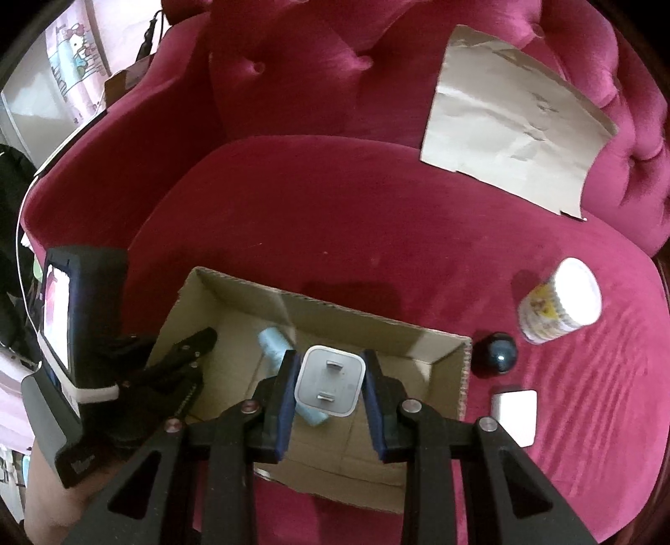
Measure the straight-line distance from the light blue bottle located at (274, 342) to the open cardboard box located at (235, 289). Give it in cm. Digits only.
5.2
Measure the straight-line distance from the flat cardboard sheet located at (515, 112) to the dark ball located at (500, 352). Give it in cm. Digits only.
34.1
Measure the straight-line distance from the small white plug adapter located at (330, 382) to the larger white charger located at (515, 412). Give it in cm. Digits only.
17.8
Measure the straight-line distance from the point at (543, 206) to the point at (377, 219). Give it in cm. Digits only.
27.3
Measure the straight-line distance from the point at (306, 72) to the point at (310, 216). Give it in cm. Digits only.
26.5
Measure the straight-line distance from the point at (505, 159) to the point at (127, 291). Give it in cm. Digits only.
56.2
